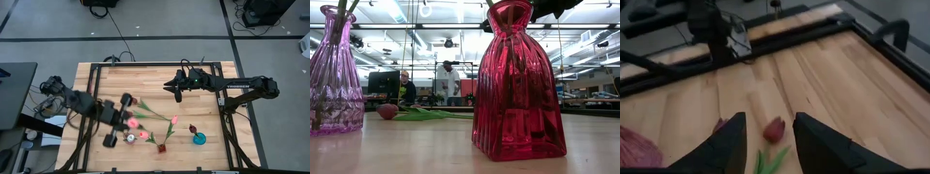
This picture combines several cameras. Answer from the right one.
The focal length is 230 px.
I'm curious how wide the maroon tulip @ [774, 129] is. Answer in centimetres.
4 centimetres
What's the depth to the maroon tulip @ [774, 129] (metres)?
0.39 metres
